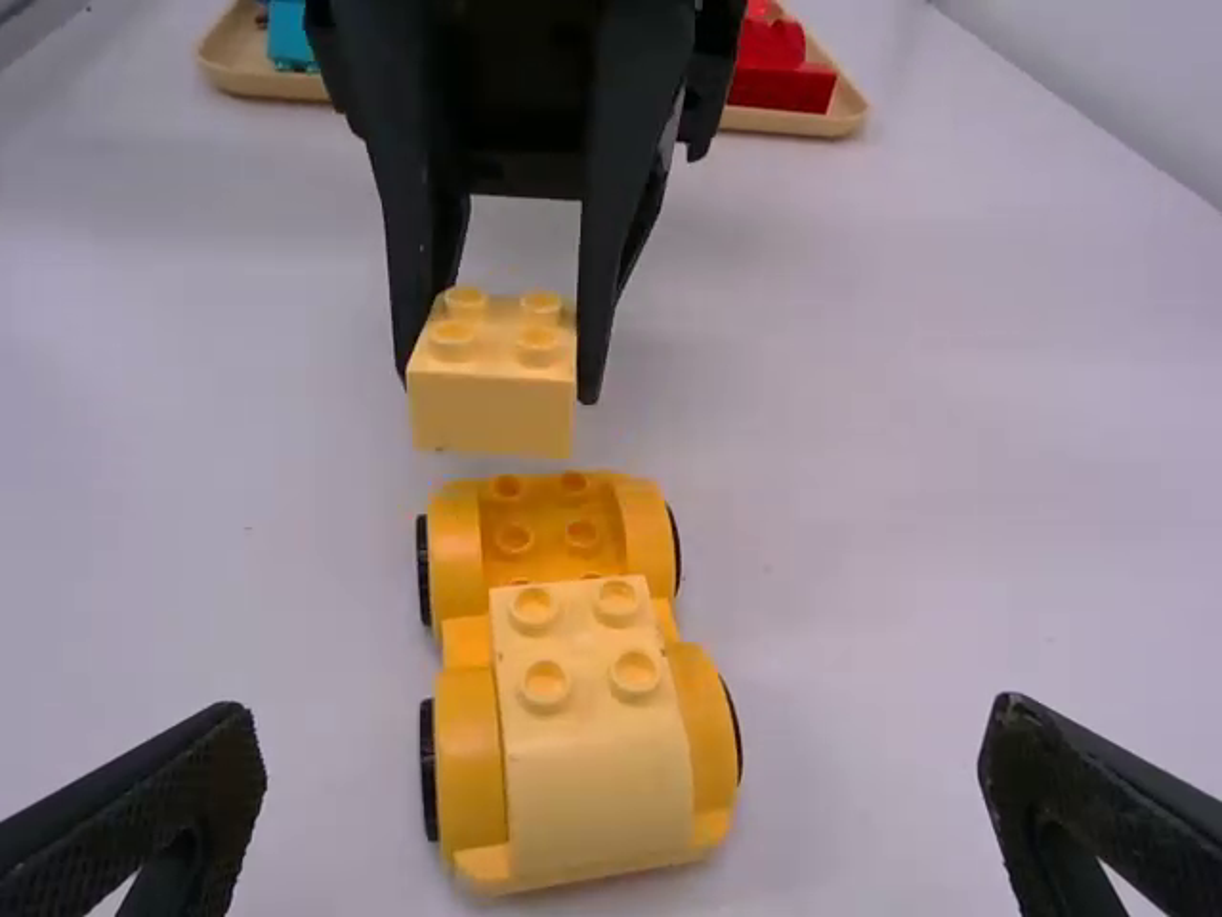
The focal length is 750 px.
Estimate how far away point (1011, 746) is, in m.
0.088
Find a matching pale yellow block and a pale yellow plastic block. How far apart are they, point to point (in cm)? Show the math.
Matching pale yellow block: at (491, 398), depth ≈ 14.3 cm
Pale yellow plastic block: at (594, 763), depth ≈ 12.5 cm
Offset in the image plane ≈ 6.6 cm
Depth offset = 14.3 - 12.5 = 1.8 cm
Distance = √(offset in the image plane² + depth offset²) = √(6.6² + 1.8²) = 6.8 cm
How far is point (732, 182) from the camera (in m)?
0.380
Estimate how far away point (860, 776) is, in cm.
16.8
